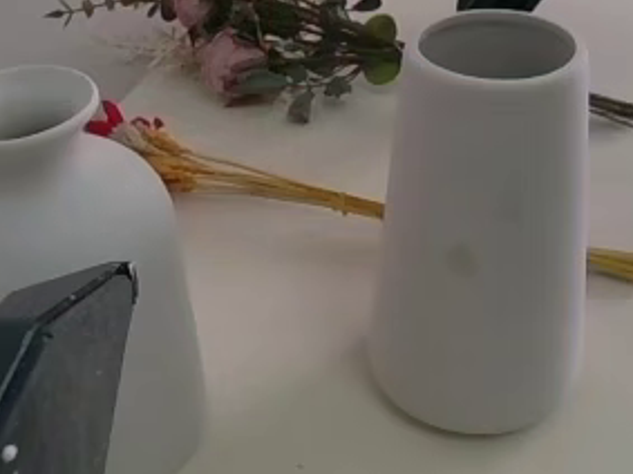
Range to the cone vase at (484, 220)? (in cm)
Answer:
Approximately 27.3 cm
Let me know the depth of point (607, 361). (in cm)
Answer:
Approximately 34.8 cm
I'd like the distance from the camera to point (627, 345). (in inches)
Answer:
Approximately 13.9 in
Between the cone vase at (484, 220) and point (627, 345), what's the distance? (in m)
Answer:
Approximately 0.120 m
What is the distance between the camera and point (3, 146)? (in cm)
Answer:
Approximately 23.8 cm
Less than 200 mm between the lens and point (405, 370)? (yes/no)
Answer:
No
